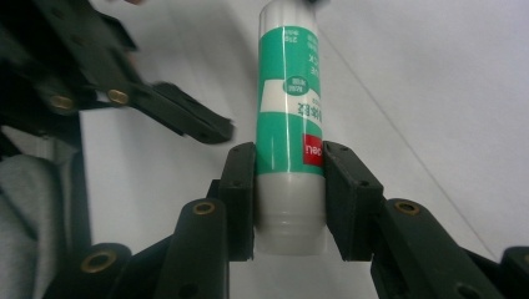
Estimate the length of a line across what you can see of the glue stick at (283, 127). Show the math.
Actual span ≈ 1.9 cm
Opposite edges: (257, 127), (321, 127)
Apparent span = 321 − 257 = 64 px
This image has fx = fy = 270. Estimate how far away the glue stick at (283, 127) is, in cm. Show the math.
Depth = focal length × actual span ÷ apparent span = 270 × 1.9 ÷ 64 = 8.0 cm
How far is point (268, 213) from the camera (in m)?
0.07
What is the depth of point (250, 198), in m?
0.07
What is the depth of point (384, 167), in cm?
13.8
